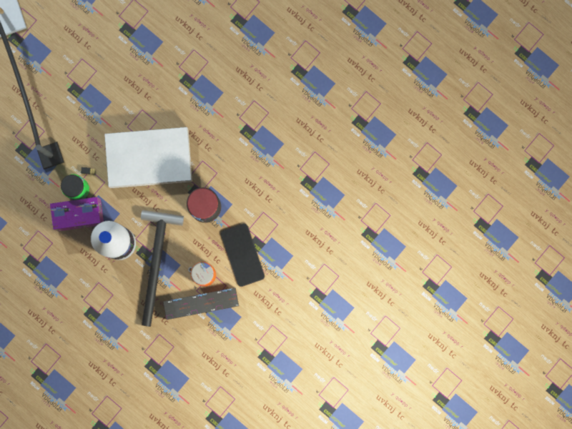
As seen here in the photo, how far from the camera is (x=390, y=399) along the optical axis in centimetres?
400.5

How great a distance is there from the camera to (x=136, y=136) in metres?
4.008

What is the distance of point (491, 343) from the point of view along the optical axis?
4014 mm

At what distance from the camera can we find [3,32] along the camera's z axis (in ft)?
12.842

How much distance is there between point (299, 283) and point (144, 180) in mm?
487

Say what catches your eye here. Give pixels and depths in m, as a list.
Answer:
- phone [242,254]: 4.023 m
- box [148,157]: 4.004 m

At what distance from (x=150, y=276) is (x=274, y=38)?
70.8 centimetres

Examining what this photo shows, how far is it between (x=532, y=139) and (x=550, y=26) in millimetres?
305

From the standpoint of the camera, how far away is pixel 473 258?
13.217ft

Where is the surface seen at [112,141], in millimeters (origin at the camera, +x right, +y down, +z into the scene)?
(-451, -191, 4007)

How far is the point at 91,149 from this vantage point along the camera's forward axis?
4.050 metres

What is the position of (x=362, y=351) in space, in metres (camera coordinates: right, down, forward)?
(0.200, 0.357, 4.013)

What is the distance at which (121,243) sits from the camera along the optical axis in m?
3.786

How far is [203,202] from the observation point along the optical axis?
12.813 ft

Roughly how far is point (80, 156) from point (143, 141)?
17.8 cm
